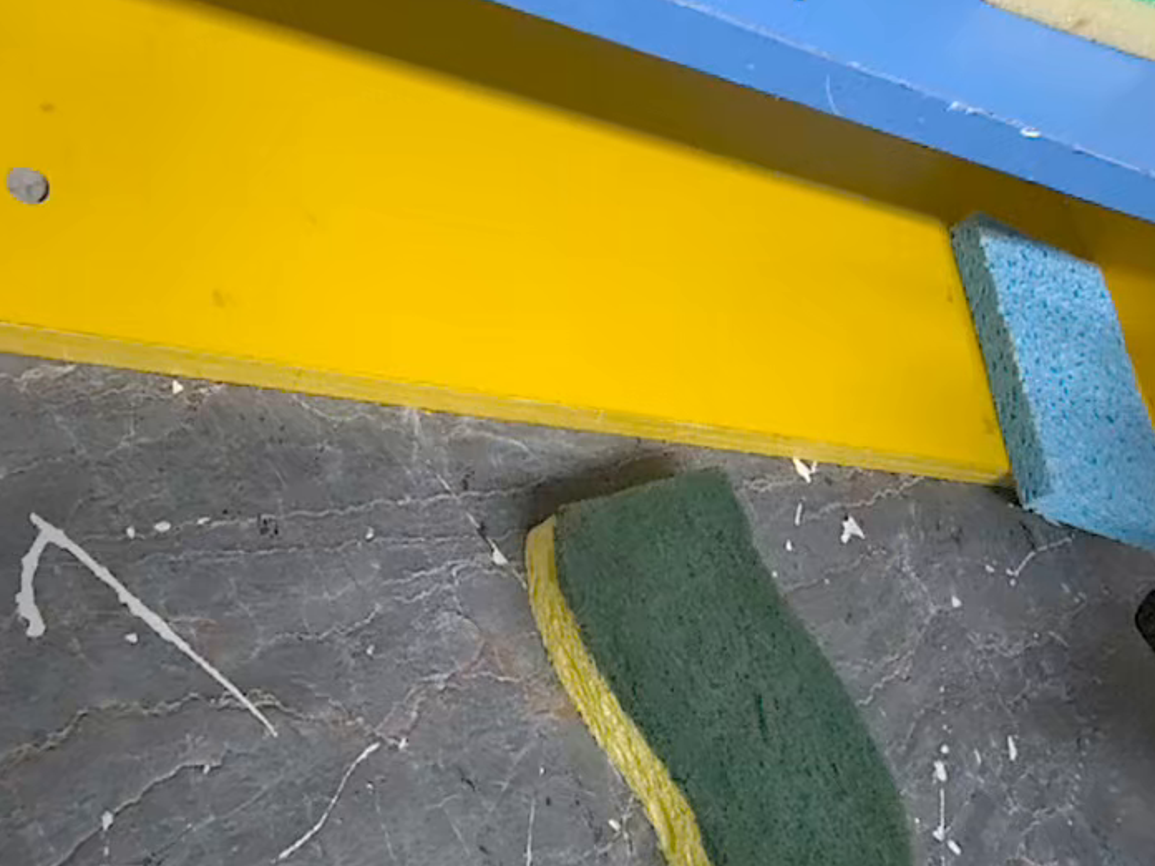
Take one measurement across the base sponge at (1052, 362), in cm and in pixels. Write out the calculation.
Actual size ≈ 12.3 cm
Opposite edges: (1005, 225), (1114, 540)
Size in pixels = √((1114 − 1005)² + (540 − 225)²) = 333 px
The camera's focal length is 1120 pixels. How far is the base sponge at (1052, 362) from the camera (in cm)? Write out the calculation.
Distance from the camera = focal length × actual size ÷ size in pixels = 1120 × 12.3 ÷ 333 = 41.4 cm
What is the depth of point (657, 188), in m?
0.380
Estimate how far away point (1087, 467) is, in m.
0.402
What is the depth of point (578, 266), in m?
0.346
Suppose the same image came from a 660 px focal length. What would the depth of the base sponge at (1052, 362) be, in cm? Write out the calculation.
Distance from the camera = focal length × actual size ÷ size in pixels = 660 × 12.3 ÷ 333 = 24.4 cm
